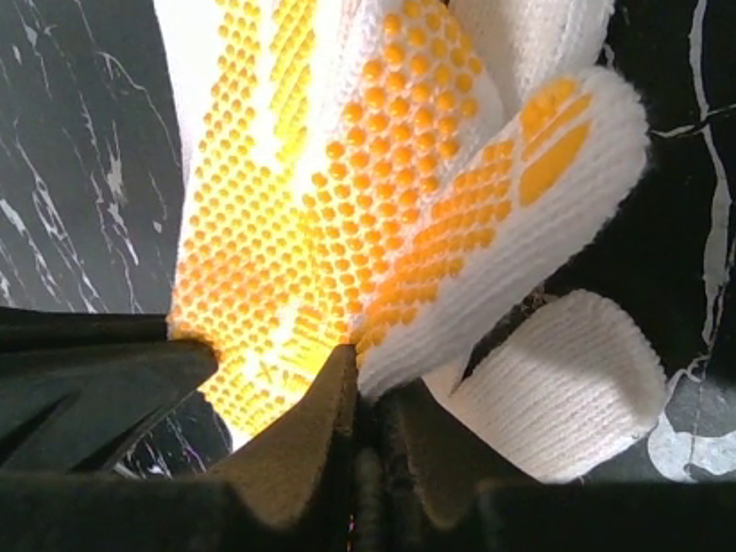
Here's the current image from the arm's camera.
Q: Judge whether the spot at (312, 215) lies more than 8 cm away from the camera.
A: Yes
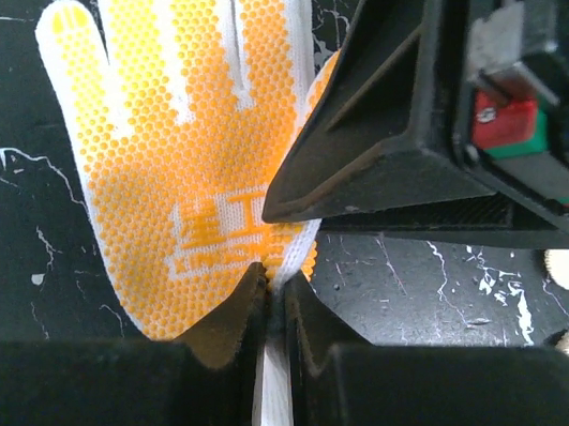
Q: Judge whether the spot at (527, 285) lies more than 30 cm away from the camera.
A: No
